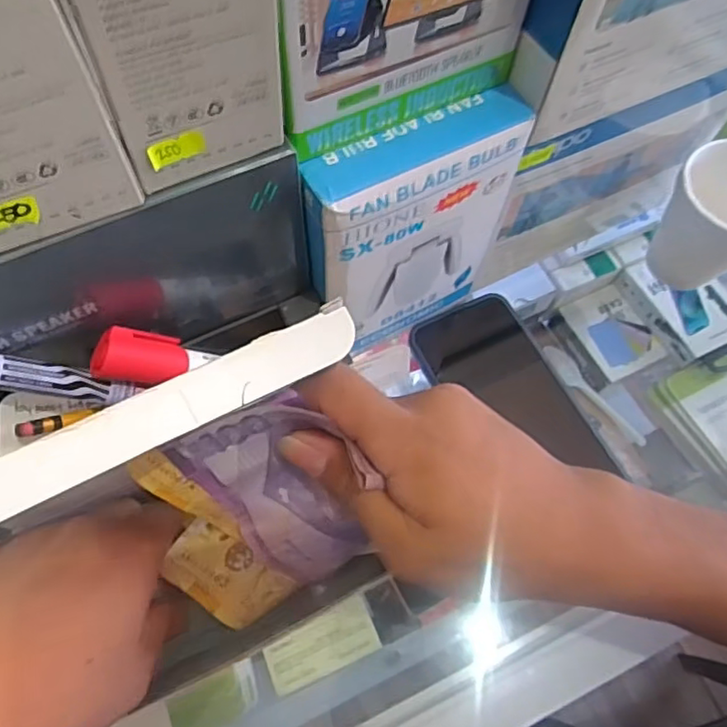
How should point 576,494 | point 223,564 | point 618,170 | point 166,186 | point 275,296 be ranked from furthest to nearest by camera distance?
1. point 618,170
2. point 275,296
3. point 223,564
4. point 576,494
5. point 166,186

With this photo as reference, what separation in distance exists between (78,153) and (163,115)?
32mm

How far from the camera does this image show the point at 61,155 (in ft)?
0.639

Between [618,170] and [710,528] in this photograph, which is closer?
[710,528]

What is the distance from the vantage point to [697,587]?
0.257 m

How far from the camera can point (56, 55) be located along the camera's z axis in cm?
16.5

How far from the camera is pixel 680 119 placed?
14.26 inches

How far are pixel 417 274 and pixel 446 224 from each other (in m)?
0.043

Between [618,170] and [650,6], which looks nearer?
[650,6]

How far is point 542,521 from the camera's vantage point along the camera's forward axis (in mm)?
250

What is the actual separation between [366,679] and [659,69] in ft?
1.764

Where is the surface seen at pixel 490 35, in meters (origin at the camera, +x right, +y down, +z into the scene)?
(0.053, -0.141, 0.254)

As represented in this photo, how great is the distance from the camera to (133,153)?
20.9 cm

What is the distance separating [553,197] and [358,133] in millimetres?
162

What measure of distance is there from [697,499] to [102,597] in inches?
25.77

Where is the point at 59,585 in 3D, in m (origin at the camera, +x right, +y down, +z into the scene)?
(-0.112, 0.080, 0.222)

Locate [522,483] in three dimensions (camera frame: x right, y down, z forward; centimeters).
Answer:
(6.3, 4.7, 25.0)

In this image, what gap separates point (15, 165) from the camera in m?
0.190

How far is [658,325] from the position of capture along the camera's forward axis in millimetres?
668

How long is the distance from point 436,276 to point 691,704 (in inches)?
49.66

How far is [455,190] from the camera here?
0.295 m

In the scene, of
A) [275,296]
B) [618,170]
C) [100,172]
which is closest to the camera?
[100,172]

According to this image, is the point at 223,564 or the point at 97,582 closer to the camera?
the point at 97,582
